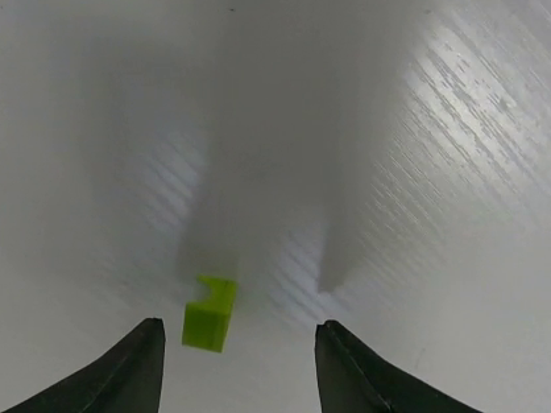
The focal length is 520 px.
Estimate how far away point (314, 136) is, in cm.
13.4
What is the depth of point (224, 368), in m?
0.18
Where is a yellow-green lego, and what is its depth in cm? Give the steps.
Position in the image: (207, 318)
Endpoints: (200, 347), (215, 277)
Size in the image = √((215 - 200)² + (347 - 277)²) = 72 px
Physical size ≈ 2.2 cm
Distance = focal length · physical size / size in the image = 520 · 2.2 / 72 = 15.9 cm
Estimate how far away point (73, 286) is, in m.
0.17
